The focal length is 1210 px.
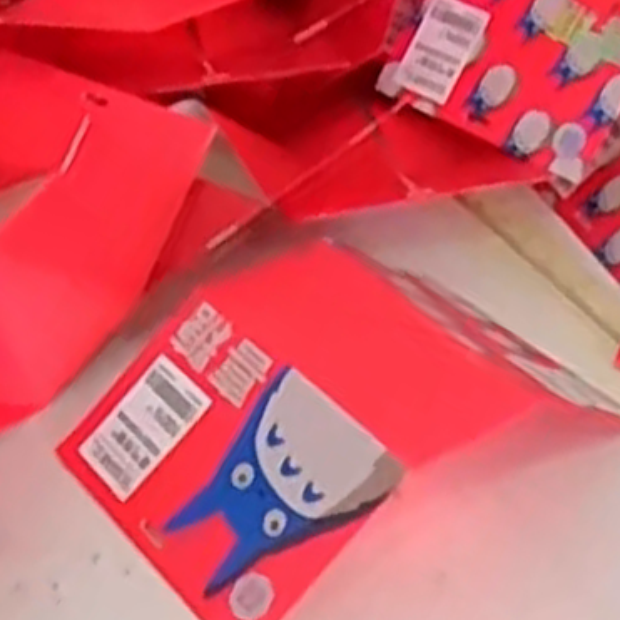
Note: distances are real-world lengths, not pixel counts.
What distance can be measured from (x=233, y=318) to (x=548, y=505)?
16.1 cm

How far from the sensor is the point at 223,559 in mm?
474

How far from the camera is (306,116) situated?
75.6cm

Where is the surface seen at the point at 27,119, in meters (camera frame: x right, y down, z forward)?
(-0.161, -0.108, 0.699)

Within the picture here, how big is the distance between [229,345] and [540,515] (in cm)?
15.4

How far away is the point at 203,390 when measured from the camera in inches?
20.52

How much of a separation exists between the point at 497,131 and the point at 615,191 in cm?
7.7

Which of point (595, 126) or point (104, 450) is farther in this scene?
point (595, 126)

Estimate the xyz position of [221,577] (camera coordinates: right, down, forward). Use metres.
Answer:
(-0.035, 0.106, 0.469)

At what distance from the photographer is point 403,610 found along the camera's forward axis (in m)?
0.47

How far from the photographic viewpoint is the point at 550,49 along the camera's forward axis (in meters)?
0.71

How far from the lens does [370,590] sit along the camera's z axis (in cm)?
48.0

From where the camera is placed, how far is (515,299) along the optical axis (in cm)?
63.6

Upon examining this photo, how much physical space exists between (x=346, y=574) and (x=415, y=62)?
1.227 ft

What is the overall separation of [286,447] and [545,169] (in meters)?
0.29

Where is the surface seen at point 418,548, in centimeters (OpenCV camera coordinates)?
(4.6, 10.1, 50.3)

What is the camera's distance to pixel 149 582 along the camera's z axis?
1.587 feet

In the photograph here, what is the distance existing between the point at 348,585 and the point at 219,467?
7.2 centimetres

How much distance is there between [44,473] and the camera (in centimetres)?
53.2

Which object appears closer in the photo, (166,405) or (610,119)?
(166,405)
